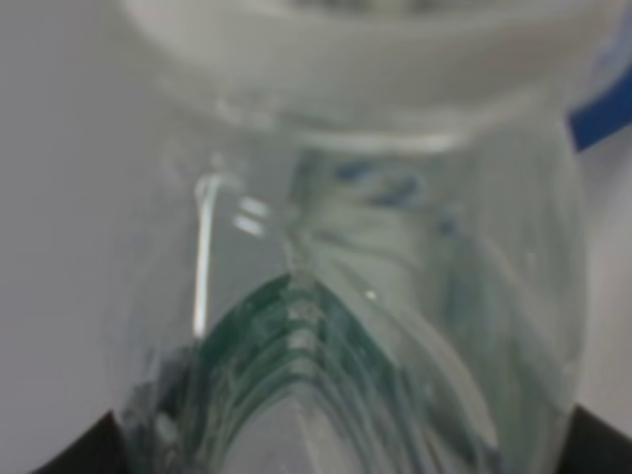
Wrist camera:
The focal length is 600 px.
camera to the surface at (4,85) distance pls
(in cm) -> Looks like 29.7cm.
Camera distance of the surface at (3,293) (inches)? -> It's roughly 12.3in from the lens.
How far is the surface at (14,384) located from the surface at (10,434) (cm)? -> Best guess: 2.8cm.
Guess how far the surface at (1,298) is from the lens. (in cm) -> I'd say 31.1cm.
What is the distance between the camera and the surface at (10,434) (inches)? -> 12.6in.
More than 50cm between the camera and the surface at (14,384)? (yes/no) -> No
